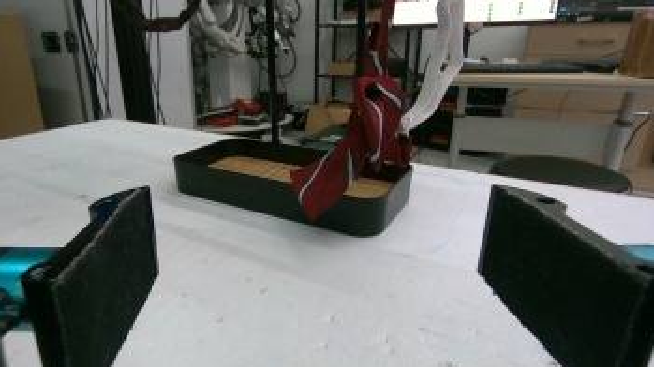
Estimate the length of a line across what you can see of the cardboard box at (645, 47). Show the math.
True size ≈ 17.8 cm
Endpoints: (645, 12), (645, 75)
Apparent size = 75 − 12 = 63 px
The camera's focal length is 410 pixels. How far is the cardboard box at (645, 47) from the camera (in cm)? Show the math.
Distance from the camera = focal length × true size ÷ apparent size = 410 × 17.8 ÷ 63 = 115.8 cm
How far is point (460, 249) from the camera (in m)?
0.27
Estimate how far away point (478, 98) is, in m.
2.30
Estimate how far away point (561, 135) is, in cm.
159.7
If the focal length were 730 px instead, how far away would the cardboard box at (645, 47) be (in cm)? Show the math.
Distance from the camera = focal length × true size ÷ apparent size = 730 × 17.8 ÷ 63 = 206.3 cm
